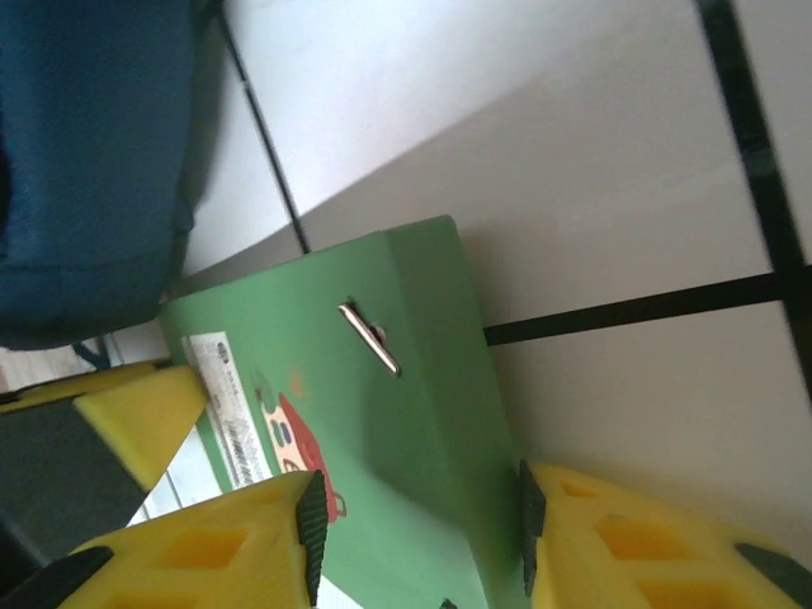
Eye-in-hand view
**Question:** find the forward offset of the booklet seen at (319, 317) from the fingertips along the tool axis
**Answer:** 0.015 m

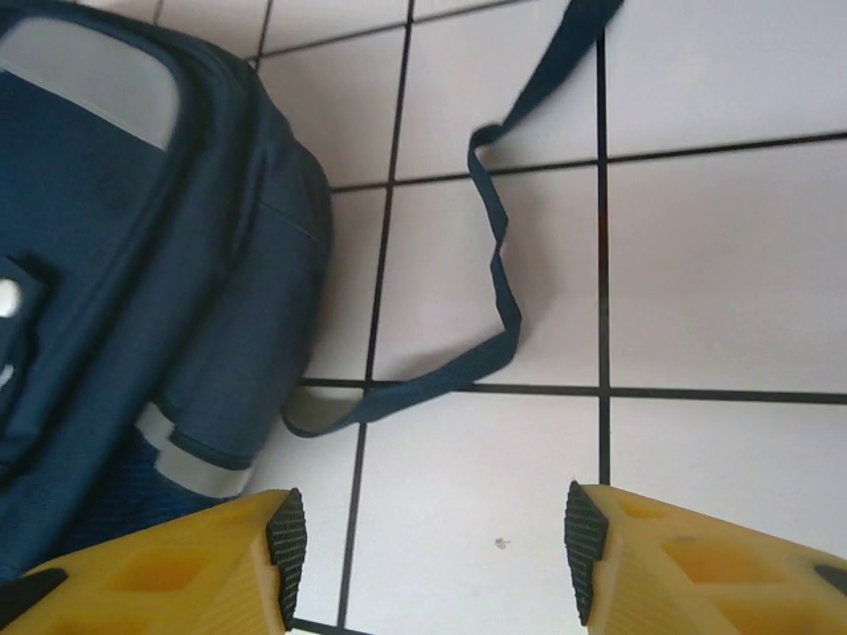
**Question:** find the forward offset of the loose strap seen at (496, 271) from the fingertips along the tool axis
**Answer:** 0.142 m

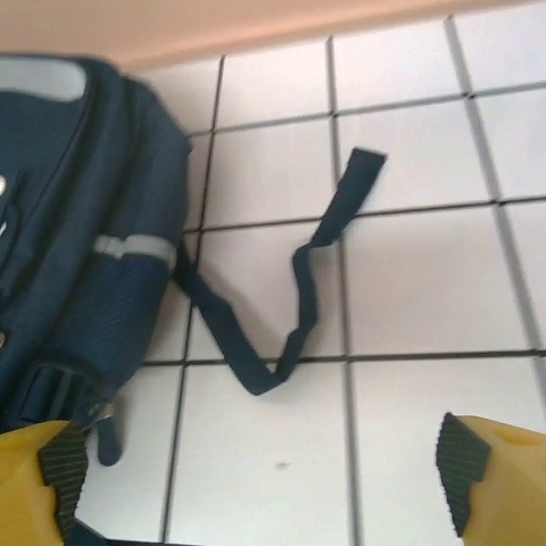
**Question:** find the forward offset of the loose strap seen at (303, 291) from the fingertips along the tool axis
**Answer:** 0.183 m

